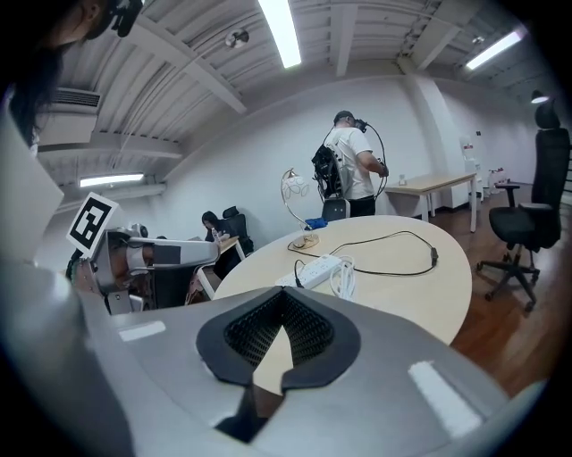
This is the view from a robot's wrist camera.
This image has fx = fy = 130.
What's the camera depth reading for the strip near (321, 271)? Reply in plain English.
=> The distance from the camera to the strip near (321, 271) is 378 millimeters.
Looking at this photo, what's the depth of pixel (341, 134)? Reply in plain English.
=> The depth of pixel (341, 134) is 944 millimeters.
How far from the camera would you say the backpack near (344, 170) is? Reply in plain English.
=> As far as I can tell, the backpack near (344, 170) is 1009 millimeters from the camera.
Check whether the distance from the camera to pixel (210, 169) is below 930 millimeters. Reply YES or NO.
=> NO
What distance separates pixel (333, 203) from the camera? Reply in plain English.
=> The estimated depth of pixel (333, 203) from the camera is 1071 millimeters.
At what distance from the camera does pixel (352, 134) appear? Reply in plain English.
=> The camera sees pixel (352, 134) at a depth of 891 millimeters.
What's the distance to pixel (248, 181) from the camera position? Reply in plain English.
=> Along the camera's viewing axis, pixel (248, 181) is 2016 millimeters out.
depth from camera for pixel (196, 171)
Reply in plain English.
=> Pixel (196, 171) sits 2145 millimeters from the camera.
